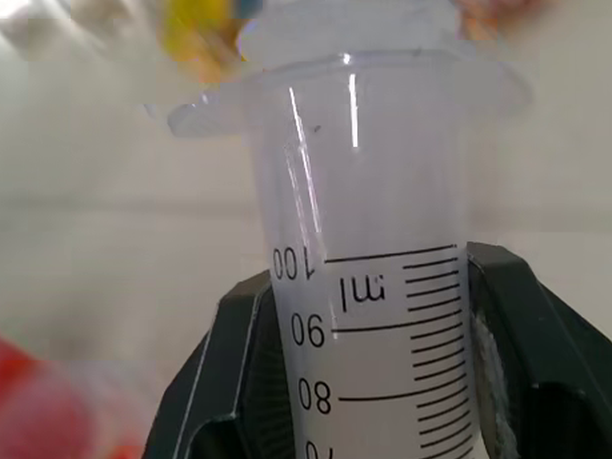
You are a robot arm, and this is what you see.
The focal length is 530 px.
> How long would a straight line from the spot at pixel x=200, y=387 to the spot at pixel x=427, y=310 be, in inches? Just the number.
1.3
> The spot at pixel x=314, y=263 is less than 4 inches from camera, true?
Yes
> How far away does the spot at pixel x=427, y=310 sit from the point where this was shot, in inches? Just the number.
3.0
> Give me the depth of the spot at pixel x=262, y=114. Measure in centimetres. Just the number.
8.0
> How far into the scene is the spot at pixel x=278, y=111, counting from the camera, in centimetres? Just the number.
7.8
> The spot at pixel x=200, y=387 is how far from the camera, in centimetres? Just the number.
6.7
